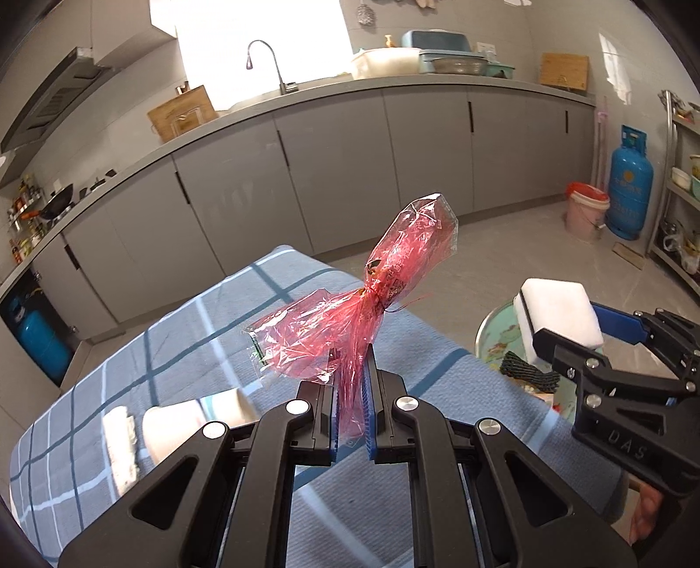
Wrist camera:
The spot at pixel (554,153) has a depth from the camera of 110 cm.
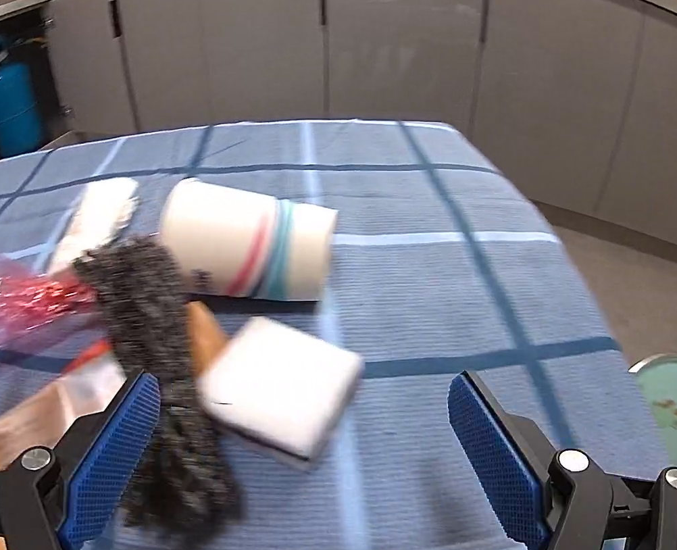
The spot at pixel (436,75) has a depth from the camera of 100 cm.
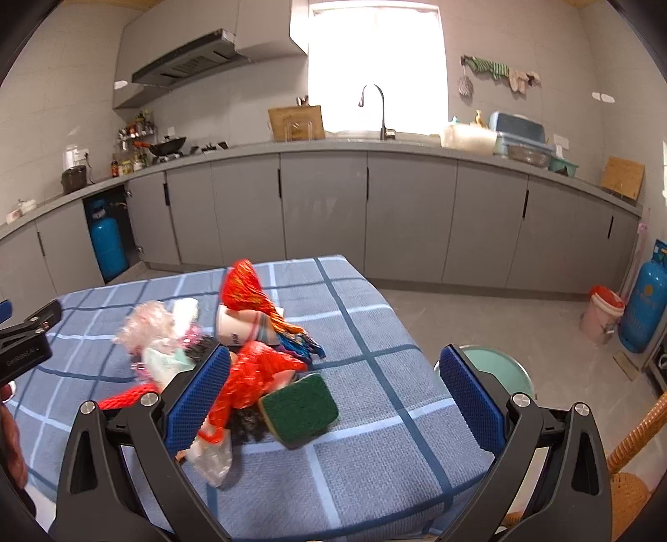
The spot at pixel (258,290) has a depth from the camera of 31 cm.
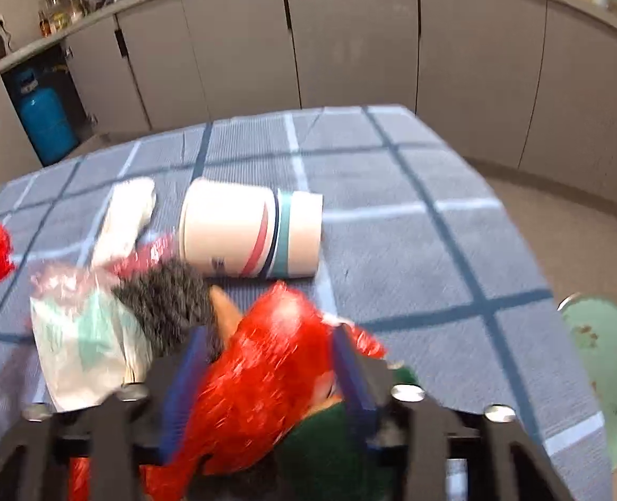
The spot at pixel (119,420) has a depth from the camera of 6 cm.
